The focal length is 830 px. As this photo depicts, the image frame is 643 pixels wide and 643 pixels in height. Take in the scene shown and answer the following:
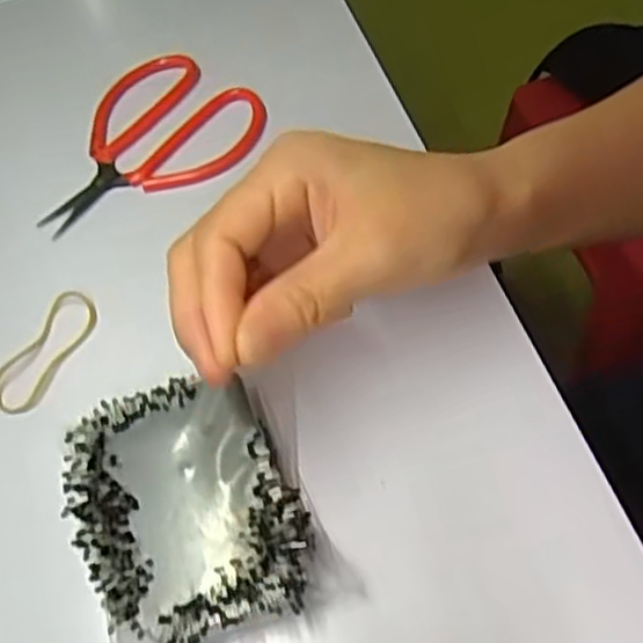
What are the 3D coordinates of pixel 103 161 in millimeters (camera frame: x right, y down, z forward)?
(-104, -76, 393)

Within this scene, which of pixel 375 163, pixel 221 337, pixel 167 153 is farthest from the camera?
pixel 167 153

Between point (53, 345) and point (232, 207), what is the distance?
0.397ft

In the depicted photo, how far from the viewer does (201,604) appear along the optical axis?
269 mm

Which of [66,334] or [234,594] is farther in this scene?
[66,334]

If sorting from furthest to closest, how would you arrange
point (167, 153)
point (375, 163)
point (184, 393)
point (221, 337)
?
point (167, 153)
point (184, 393)
point (375, 163)
point (221, 337)

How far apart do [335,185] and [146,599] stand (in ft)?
0.477

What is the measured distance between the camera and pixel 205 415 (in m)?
0.303

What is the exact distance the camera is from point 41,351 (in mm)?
339

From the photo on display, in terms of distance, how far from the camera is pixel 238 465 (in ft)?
0.959

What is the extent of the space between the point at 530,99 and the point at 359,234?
2.245 feet

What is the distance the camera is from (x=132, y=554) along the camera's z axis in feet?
0.917

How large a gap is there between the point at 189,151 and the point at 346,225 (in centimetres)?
15.8

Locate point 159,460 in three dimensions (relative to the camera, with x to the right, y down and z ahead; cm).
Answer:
(-5.7, 4.8, 29.6)

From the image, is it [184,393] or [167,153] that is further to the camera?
[167,153]

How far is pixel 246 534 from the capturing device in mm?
276

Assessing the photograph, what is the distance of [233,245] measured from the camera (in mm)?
258

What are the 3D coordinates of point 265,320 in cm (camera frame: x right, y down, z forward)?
(-1.7, -0.1, 25.4)

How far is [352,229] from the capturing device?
0.856ft

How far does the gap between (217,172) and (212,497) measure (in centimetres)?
16.3

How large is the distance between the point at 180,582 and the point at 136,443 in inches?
2.07

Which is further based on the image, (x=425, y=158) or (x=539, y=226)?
(x=539, y=226)

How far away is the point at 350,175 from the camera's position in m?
0.268
